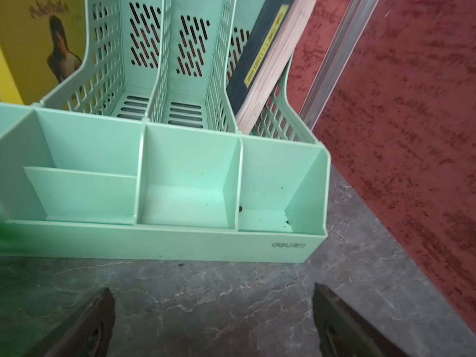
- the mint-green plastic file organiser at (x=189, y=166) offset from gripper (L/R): 0.020 m to the left
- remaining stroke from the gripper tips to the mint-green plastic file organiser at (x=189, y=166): 0.117 m
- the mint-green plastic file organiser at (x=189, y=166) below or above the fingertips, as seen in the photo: above
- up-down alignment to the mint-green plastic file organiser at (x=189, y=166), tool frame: 0.013 m up
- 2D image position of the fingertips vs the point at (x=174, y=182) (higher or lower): lower
